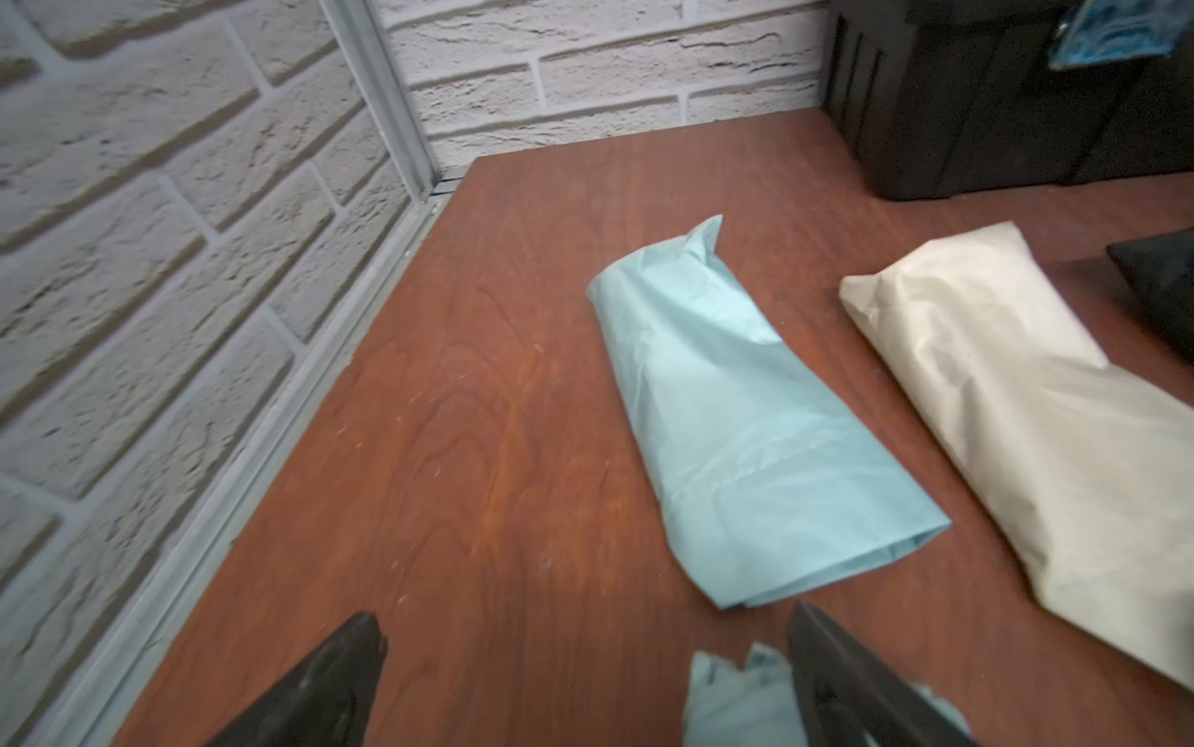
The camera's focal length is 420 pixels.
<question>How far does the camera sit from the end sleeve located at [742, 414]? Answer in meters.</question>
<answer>0.159 m.</answer>
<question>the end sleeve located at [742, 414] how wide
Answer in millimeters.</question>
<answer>80 mm.</answer>
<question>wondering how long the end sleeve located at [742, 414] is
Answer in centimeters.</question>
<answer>16.8 cm.</answer>
